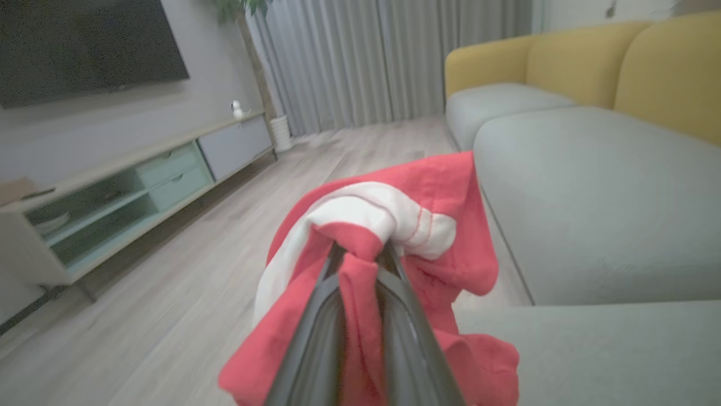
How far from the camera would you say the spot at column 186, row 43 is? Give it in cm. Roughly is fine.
Depth: 221 cm.
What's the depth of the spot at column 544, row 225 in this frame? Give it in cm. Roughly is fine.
Roughly 62 cm.
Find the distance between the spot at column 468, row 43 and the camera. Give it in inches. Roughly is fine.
Around 117 in.
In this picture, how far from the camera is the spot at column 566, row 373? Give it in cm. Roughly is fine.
Estimated at 28 cm.
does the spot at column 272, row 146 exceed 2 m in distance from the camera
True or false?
true
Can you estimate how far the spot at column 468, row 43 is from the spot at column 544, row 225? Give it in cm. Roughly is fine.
They're about 311 cm apart.
